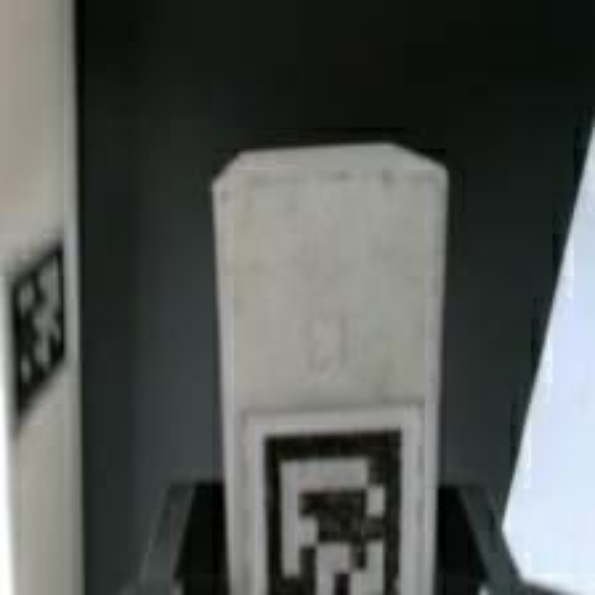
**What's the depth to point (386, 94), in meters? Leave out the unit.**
0.108

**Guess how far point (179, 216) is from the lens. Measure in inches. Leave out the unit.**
4.6

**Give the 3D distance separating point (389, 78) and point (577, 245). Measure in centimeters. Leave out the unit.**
5.7

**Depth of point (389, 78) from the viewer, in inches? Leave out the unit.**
4.2

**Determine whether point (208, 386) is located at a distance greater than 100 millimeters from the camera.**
yep

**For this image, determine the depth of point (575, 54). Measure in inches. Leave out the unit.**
4.1

